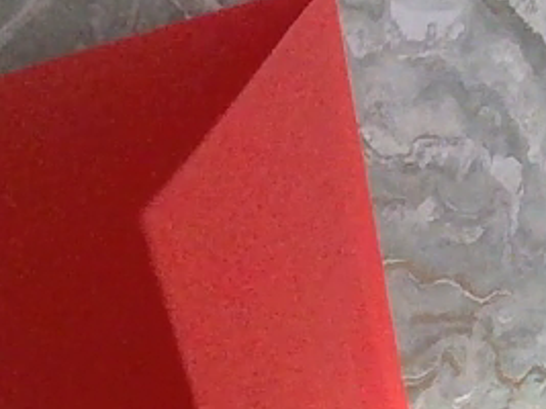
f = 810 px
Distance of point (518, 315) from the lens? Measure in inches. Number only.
7.0

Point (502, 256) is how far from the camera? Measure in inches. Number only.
6.7

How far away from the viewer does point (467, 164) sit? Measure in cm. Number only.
15.7

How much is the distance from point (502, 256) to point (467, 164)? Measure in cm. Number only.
2.6

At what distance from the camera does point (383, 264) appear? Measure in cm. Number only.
14.2

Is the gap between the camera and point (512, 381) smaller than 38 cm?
Yes

